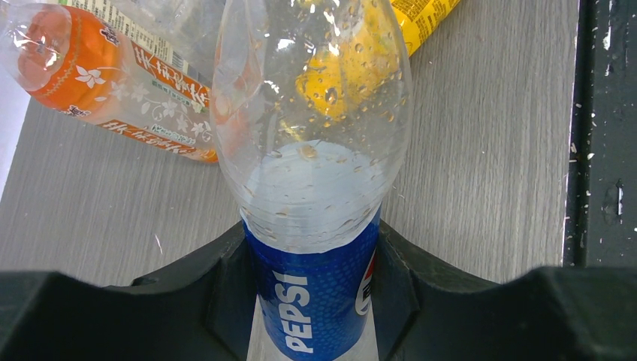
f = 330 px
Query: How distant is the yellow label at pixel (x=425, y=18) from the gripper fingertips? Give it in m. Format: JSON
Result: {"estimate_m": 0.193}
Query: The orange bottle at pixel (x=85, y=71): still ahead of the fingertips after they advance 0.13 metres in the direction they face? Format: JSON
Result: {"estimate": false}
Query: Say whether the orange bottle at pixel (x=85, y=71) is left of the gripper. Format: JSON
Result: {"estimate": true}
